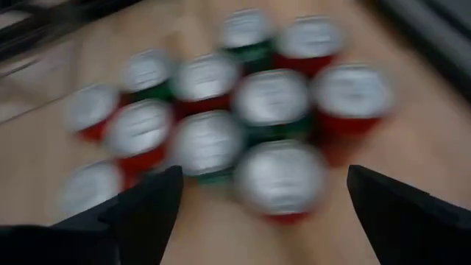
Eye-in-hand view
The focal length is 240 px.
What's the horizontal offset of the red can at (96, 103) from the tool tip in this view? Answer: Just about 15.1 cm left.
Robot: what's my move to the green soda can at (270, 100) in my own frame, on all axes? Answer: Roughly 1.6 cm right, 1.1 cm up and 10.1 cm forward.
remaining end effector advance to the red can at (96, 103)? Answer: Roughly 13.5 cm ahead of the tips.
